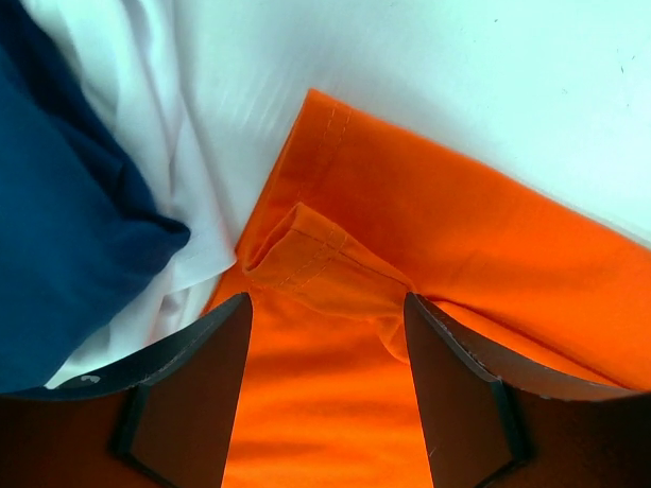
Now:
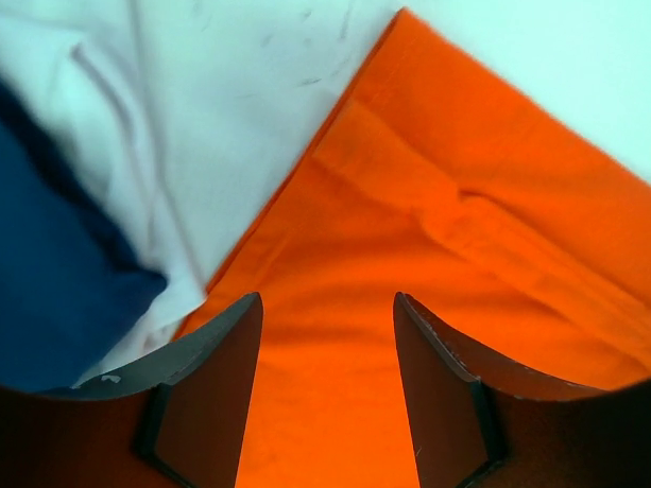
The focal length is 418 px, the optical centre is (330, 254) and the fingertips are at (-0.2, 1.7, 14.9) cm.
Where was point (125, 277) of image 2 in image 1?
[135, 227]
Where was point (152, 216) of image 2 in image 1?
[174, 151]
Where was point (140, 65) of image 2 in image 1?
out of view
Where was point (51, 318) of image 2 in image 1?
[36, 275]
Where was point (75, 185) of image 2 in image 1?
[83, 101]
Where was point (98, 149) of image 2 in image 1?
[100, 56]
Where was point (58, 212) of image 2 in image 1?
[44, 136]
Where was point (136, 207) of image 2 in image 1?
[152, 136]
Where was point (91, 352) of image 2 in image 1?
[91, 318]
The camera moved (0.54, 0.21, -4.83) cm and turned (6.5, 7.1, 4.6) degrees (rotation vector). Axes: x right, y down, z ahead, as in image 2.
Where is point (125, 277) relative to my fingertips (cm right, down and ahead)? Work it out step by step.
Match in image 1: (135, 227)
Lens distortion: small
With the camera's turn undone = (135, 227) rotated by (-6.5, -7.1, -4.6) degrees = (68, 293)
Shift in x = 68 − 125 = -57 px
Pixels from centre = 68 − 330 = -262 px
Depth = (focal length × move right − pixels from centre × move ahead) / shift = (418 × 0.54 − (-262) × (-4.83)) / (-57) = (225.72 − 1265.46) / (-57) = -1039.74 / (-57) = 18.2 cm
Right of the camera = (x − centre x) × depth / focal length = (125 − 330) × 18.2 / 418 = -8.9 cm
Down from the camera = (y − centre y) × depth / focal length = (277 − 254) × 18.2 / 418 = 1.0 cm
From the fingertips = (right, down, depth) − fingertips = (-8.9, 1.0, 18.2) − (-0.2, 1.7, 14.9) = (-8.7, -0.7, 3.3) cm
Between the fingers? no
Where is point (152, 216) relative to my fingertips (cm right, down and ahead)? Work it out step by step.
Match in image 1: (174, 151)
Lens distortion: small
With the camera's turn undone = (174, 151) rotated by (-6.5, -7.1, -4.6) degrees = (109, 211)
Shift in x = 109 − 152 = -43 px
Pixels from centre = 109 − 330 = -221 px
Depth = (focal length × move right − pixels from centre × move ahead) / shift = (418 × 0.54 − (-221) × (-4.83)) / (-43) = (225.72 − 1067.43) / (-43) = -841.71 / (-43) = 19.6 cm
Right of the camera = (x − centre x) × depth / focal length = (152 − 330) × 19.6 / 418 = -8.3 cm
Down from the camera = (y − centre y) × depth / focal length = (216 − 254) × 19.6 / 418 = -1.8 cm
From the fingertips = (right, down, depth) − fingertips = (-8.3, -1.8, 19.6) − (-0.2, 1.7, 14.9) = (-8.1, -3.5, 4.7) cm
Between the fingers? no
